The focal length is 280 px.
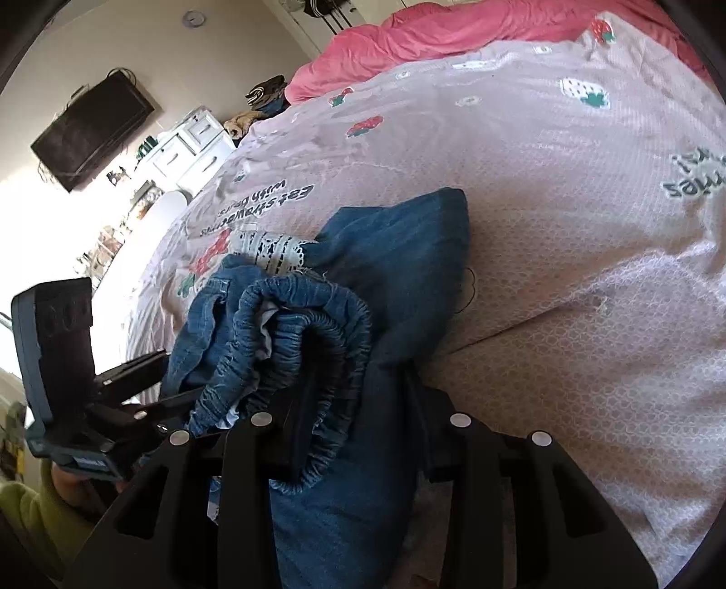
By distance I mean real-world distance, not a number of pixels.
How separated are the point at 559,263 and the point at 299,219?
229 mm

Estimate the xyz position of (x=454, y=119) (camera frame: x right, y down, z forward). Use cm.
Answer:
(10.0, -19.0, 23.7)

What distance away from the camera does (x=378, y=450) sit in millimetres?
97

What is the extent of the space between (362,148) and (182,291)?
0.299 m

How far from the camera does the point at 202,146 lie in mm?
1221

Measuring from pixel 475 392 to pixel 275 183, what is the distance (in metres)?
0.364

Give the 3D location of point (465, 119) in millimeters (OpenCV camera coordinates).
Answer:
(108, -185, 228)

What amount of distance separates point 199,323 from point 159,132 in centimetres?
196.3

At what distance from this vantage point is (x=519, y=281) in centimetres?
11.7

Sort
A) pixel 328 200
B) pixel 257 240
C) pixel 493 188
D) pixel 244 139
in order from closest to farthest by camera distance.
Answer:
pixel 493 188
pixel 257 240
pixel 328 200
pixel 244 139

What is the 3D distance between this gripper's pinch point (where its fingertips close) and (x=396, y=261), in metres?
0.057

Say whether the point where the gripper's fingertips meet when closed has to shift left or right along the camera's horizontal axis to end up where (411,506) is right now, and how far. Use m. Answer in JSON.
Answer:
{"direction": "right", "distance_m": 0.019}

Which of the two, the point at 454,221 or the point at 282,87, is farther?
the point at 282,87

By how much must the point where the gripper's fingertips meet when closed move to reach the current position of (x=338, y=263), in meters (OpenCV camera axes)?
(-0.013, -0.056, 0.026)

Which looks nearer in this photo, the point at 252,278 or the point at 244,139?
the point at 252,278

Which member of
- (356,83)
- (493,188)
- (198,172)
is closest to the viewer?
(493,188)

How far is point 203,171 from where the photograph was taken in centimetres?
126.0

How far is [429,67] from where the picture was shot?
1.240 ft

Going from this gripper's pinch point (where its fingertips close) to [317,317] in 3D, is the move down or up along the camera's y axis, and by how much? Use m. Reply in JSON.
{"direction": "up", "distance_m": 0.029}

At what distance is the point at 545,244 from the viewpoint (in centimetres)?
12.1

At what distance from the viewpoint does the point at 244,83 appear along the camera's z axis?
66.69 inches

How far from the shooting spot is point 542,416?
7.9 centimetres

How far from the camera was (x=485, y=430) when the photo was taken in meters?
0.070

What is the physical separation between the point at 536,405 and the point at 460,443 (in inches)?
1.58

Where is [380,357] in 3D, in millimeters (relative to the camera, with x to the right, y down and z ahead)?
(8, 24, 112)
